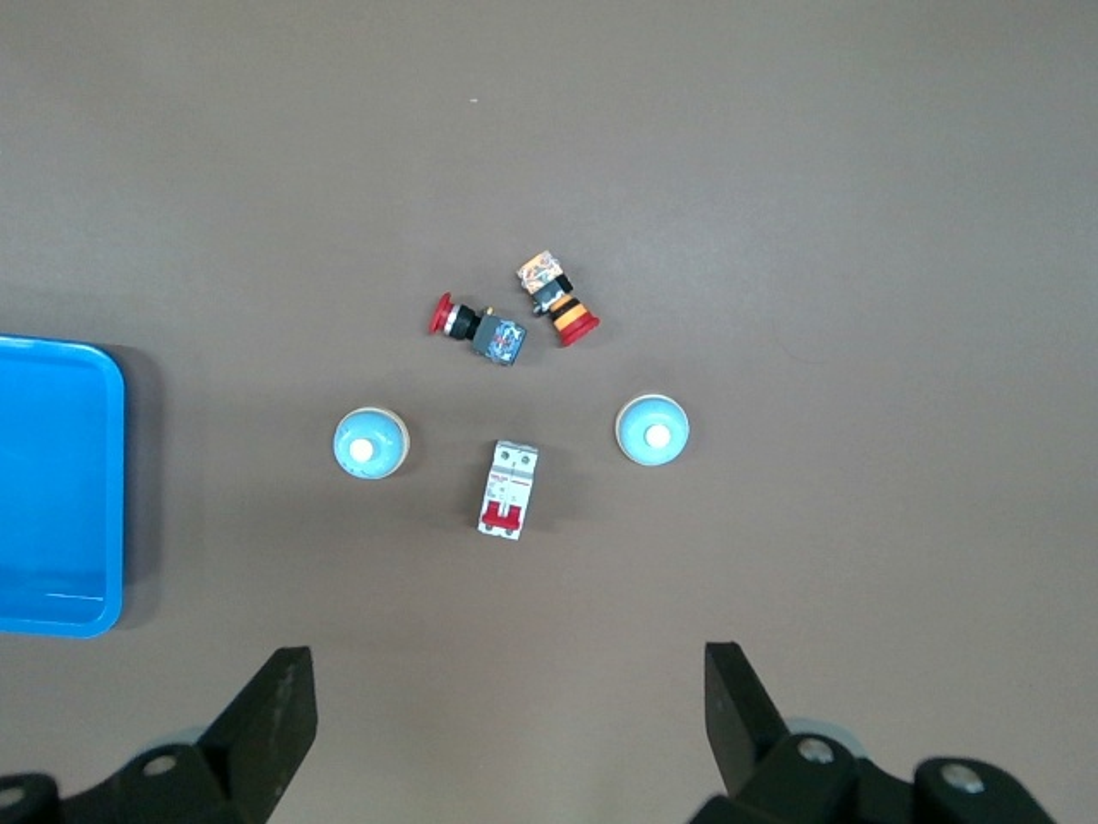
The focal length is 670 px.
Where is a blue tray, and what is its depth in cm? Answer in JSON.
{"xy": [62, 390], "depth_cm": 58.4}
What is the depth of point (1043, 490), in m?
0.608
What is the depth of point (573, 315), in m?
0.554
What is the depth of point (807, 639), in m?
0.627
